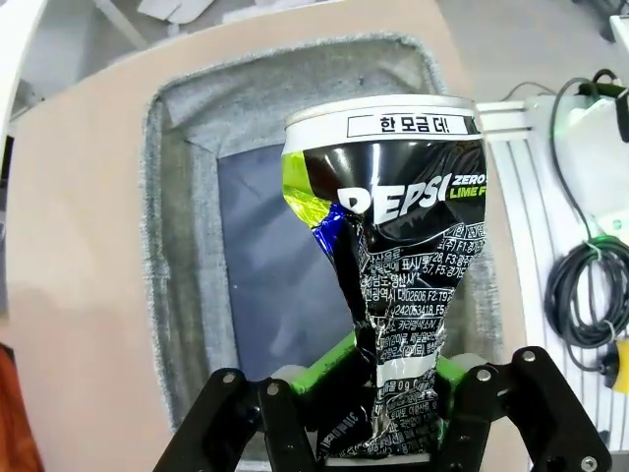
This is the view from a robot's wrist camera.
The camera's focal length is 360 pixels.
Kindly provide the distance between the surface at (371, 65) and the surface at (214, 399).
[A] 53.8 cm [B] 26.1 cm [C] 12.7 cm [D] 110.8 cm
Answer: B
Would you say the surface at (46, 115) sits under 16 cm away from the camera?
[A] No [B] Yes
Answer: A
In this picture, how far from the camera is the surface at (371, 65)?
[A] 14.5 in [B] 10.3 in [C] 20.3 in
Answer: B
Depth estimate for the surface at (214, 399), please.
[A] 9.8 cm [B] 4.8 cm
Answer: A
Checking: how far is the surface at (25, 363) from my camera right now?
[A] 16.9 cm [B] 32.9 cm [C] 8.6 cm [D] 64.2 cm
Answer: B
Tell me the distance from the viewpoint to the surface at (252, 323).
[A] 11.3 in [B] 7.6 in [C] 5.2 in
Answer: A
